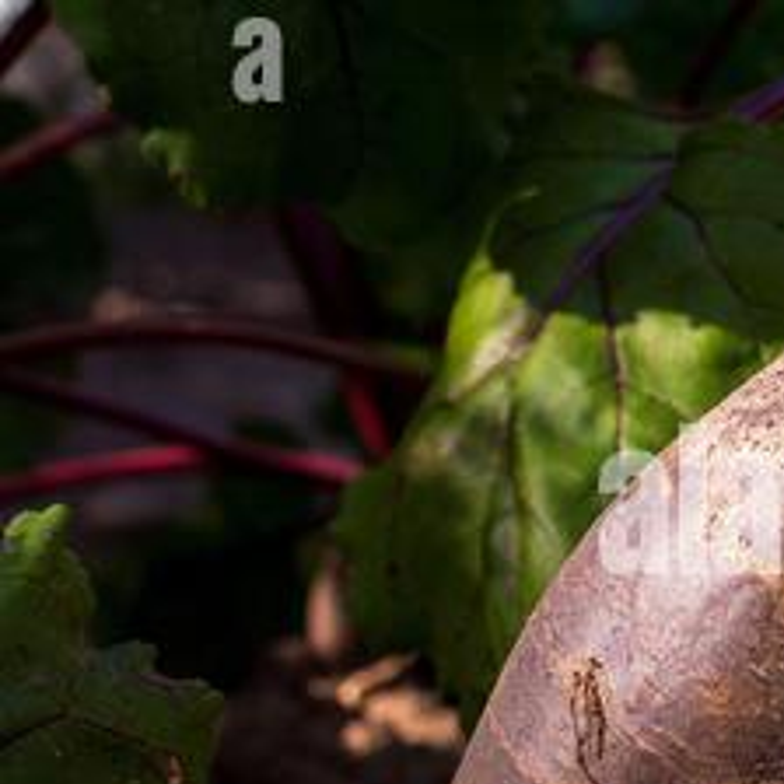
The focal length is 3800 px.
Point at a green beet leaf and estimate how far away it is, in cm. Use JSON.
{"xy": [593, 351], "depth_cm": 62.0}
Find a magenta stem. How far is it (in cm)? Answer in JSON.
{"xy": [337, 316], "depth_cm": 81.0}
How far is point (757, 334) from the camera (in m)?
0.613
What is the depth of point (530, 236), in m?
0.639
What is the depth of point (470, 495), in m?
0.627
